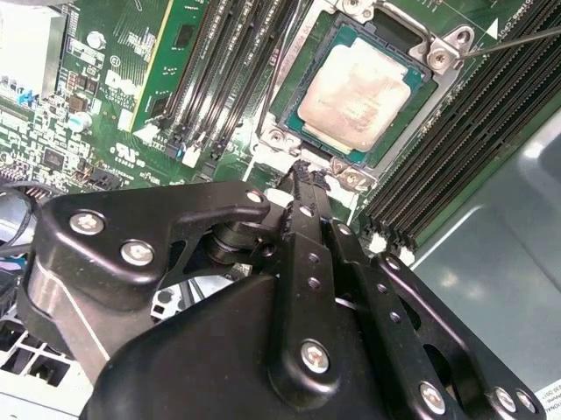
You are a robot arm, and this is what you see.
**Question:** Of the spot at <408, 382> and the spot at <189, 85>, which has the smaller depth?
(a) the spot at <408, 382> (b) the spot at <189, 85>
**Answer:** a

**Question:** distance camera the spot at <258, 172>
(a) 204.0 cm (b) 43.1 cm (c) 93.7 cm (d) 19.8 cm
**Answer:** d

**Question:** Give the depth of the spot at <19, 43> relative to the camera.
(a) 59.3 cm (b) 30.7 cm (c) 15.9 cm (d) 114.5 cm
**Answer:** c

